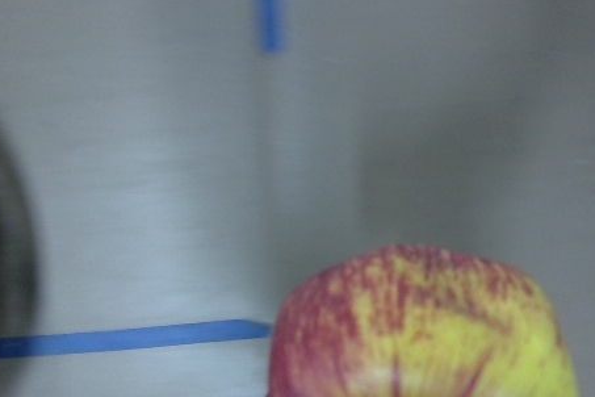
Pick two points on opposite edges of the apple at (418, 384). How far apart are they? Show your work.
Actual span ≈ 5.7 cm
Edges: (269, 384), (575, 384)
Apparent span = 575 − 269 = 306 px
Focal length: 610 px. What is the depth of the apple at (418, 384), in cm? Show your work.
Depth = focal length × actual span ÷ apparent span = 610 × 5.7 ÷ 306 = 11.4 cm
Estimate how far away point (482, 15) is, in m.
0.257
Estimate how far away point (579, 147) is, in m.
0.269
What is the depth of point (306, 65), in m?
0.264
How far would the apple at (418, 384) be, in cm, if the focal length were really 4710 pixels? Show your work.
Depth = focal length × actual span ÷ apparent span = 4710 × 5.7 ÷ 306 = 87.7 cm
